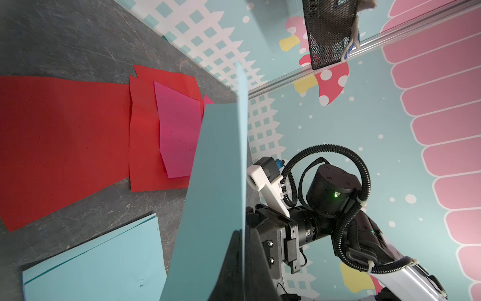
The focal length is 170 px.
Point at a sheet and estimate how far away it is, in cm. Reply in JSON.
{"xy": [64, 120], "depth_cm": 22.0}
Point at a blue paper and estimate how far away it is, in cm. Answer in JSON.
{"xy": [114, 268], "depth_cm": 23.0}
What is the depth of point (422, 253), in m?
0.585
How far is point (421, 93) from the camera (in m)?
0.622
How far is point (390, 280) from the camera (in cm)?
26.1
